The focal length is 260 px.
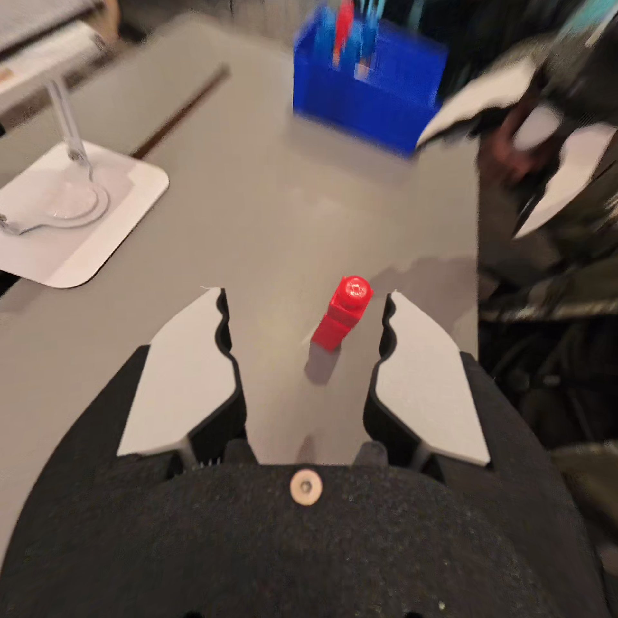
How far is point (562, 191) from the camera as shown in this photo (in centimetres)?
19.9

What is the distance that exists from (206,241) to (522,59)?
0.371m

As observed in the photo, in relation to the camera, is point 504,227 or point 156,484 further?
point 504,227

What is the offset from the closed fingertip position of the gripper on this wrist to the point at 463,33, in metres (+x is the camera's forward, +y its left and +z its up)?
(1.254, -0.836, 1.472)

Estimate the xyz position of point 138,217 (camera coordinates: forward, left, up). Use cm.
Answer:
(35.9, 23.7, 12.7)

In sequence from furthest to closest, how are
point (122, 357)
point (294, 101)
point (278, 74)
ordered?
point (278, 74)
point (294, 101)
point (122, 357)

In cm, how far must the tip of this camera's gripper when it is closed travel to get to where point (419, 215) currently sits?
42.5

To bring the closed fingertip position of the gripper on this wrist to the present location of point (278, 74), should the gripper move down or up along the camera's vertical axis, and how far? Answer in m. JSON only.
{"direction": "up", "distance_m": 0.519}

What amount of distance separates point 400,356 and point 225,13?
3297 millimetres

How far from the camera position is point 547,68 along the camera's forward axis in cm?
20.5

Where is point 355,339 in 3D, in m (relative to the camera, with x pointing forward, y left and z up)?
(0.347, -0.062, -0.040)

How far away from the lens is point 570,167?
19.9 cm

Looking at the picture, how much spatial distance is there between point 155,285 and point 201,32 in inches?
26.23

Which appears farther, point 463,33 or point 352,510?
point 463,33

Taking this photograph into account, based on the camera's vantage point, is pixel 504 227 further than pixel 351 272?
Yes

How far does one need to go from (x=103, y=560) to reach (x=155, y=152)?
1.723ft

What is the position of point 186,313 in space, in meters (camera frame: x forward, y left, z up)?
(0.102, 0.048, -0.002)

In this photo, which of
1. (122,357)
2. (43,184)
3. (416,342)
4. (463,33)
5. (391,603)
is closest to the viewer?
(391,603)

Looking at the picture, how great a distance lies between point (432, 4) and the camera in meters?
1.381

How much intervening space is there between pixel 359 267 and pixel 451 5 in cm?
190.1

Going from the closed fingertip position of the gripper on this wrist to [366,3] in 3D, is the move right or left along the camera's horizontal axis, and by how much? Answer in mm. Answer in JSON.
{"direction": "right", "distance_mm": 322}

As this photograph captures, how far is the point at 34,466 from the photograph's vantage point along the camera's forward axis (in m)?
0.230

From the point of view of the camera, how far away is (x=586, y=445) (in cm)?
28.7

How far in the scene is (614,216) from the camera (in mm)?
322

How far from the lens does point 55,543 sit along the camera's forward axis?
1.76 inches

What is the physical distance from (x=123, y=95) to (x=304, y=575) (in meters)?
0.680

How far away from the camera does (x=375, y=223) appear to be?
44.8 cm
